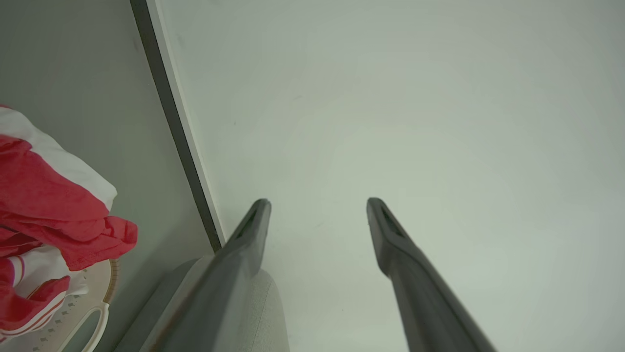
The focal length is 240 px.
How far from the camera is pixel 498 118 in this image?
57.5 cm

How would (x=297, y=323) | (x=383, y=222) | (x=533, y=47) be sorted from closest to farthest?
(x=383, y=222) → (x=533, y=47) → (x=297, y=323)

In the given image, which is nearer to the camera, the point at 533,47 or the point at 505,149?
the point at 533,47

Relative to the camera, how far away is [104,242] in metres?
0.333

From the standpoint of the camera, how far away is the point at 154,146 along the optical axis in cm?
64.2

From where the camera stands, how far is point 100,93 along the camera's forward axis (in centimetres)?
47.9

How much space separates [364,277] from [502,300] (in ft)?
1.936

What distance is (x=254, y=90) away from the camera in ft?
2.002

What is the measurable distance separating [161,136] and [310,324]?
3.636 ft

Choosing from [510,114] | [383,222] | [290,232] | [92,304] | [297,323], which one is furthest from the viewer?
[297,323]

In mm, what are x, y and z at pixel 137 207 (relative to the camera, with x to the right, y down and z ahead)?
(-450, 52, 596)

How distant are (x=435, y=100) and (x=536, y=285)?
2.883ft

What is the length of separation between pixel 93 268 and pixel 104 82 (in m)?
0.385

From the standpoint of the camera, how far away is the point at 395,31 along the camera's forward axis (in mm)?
508

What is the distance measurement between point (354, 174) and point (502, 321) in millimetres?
1027

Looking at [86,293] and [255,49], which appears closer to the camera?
[86,293]

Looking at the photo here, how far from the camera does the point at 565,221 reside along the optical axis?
2.325ft

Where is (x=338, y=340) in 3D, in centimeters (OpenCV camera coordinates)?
(13.8, 83.4, 128.3)

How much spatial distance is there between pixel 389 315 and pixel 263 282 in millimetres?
746

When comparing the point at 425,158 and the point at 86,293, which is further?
the point at 425,158

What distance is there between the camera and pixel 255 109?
639 mm

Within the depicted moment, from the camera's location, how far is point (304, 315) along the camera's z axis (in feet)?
3.898

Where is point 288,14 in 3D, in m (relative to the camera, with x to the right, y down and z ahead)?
(-0.055, -0.379, 0.511)
